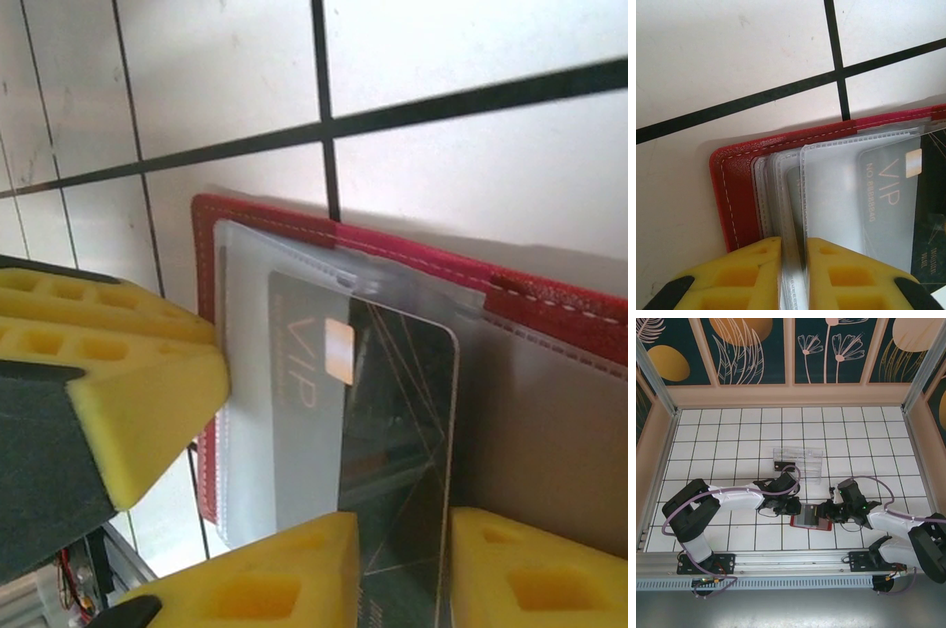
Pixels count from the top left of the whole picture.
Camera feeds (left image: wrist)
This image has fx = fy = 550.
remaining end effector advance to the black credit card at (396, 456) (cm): 0.5
